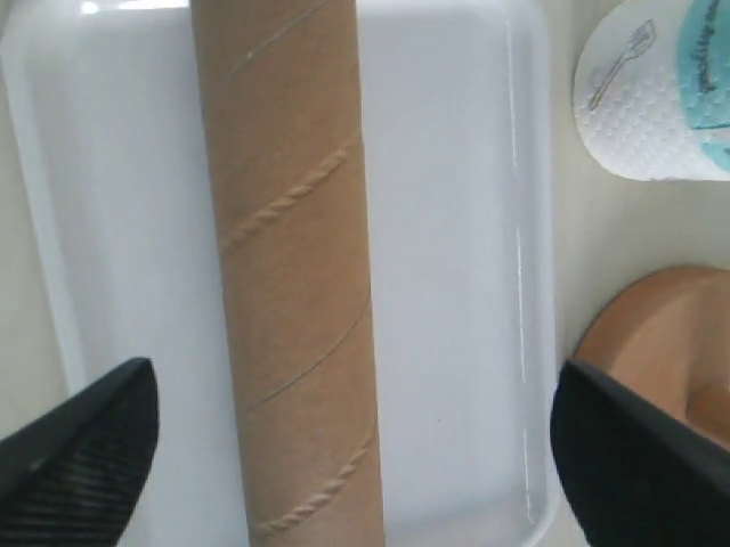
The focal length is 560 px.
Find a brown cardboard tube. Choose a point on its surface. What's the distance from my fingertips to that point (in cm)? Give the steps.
Where the fingertips would meet: at (361, 399), depth ≈ 12.0 cm
Brown cardboard tube: at (291, 262), depth ≈ 16.4 cm
Ahead = object depth - fingertip depth = 16.4 - 12.0 = 4.4 cm
Right of the fingertips ≈ -2.1 cm
Down from the fingertips ≈ -2.8 cm
Total distance = sqrt(ahead^2 + right^2 + down^2) = sqrt(4.4^2 + (-2.1)^2 + (-2.8)^2) = 5.6 cm
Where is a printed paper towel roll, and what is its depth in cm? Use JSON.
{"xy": [656, 92], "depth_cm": 19.8}
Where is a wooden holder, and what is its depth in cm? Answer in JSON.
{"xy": [662, 343], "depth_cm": 25.2}
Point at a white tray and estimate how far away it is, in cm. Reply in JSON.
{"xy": [456, 228], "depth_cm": 24.1}
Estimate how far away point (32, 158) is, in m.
0.20
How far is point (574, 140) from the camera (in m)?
0.25
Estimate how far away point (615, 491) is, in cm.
9.6
